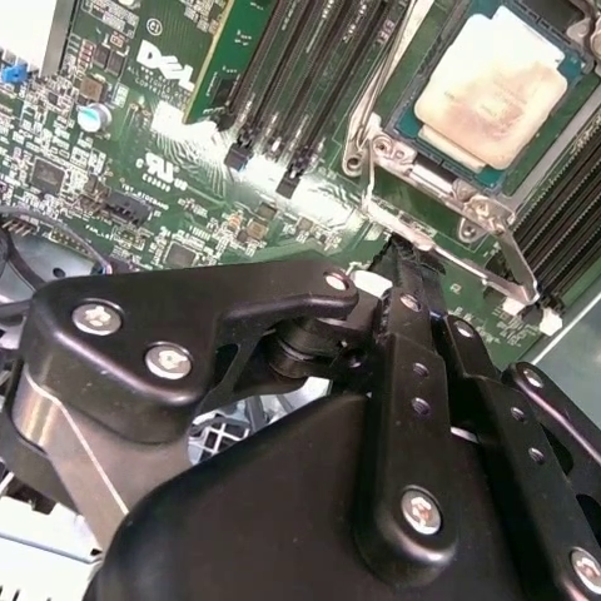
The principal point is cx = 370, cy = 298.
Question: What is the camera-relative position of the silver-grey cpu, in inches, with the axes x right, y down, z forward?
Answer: [1.7, -2.9, 6.7]

